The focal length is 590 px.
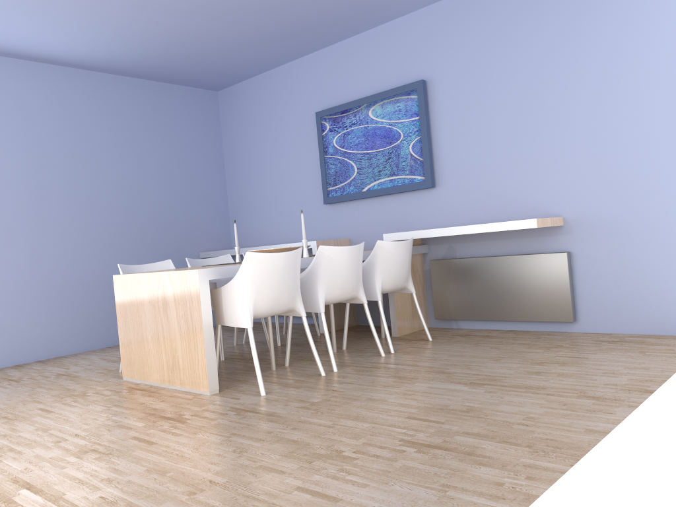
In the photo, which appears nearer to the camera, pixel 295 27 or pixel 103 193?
pixel 295 27

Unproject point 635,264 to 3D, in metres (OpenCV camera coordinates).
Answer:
(2.00, 0.07, 3.94)

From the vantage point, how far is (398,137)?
5078 mm

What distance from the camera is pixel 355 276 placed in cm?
392

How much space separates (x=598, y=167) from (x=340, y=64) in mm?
2609

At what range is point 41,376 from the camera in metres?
4.41

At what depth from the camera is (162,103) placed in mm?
6276

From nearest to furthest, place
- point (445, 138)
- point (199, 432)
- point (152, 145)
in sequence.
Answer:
point (199, 432)
point (445, 138)
point (152, 145)

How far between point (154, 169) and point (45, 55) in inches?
58.0

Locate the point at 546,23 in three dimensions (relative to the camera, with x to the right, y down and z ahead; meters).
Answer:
(1.51, -1.66, 4.22)

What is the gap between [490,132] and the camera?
15.0 ft

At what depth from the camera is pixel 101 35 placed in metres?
4.86

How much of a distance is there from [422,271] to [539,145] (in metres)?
1.42

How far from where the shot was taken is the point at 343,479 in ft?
6.43

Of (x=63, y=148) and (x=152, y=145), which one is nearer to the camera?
(x=63, y=148)

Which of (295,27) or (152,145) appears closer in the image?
(295,27)

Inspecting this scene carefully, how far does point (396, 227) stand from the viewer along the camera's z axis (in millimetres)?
5246

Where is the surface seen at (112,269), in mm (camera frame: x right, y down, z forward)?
(-2219, 153, 5762)

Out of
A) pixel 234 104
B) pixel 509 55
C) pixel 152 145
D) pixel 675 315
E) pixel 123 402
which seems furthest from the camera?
pixel 234 104

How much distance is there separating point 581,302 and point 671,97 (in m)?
1.48

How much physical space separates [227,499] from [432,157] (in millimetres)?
3613

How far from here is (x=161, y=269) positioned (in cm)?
454

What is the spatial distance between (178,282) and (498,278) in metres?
2.43
